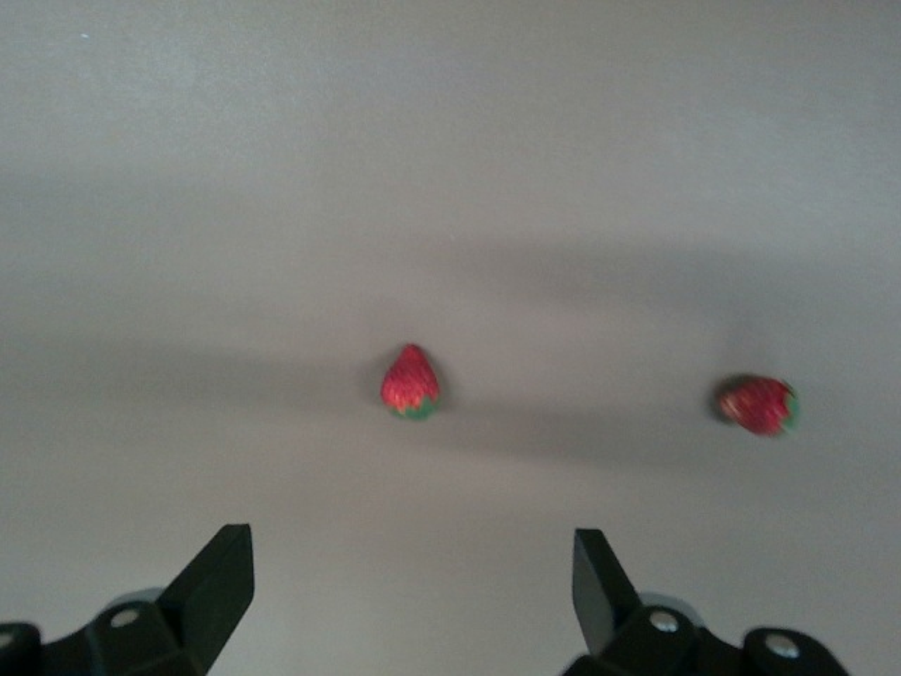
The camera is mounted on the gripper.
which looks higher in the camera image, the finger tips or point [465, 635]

the finger tips

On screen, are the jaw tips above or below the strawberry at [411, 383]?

below

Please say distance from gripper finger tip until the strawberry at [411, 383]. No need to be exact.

12 cm

